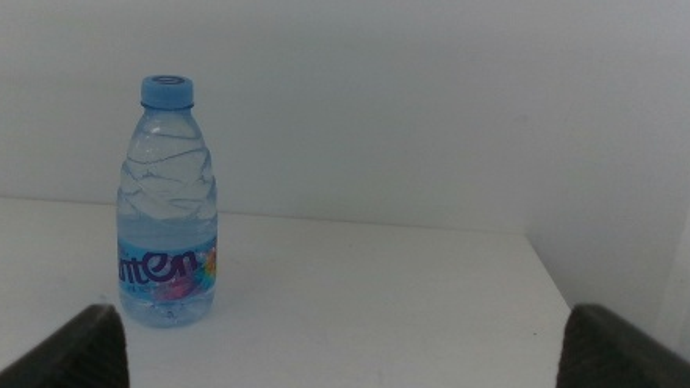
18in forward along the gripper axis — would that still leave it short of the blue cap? No
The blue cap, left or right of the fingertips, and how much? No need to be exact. My estimate is 4in to the left.
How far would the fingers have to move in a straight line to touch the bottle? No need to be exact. Approximately 13in.
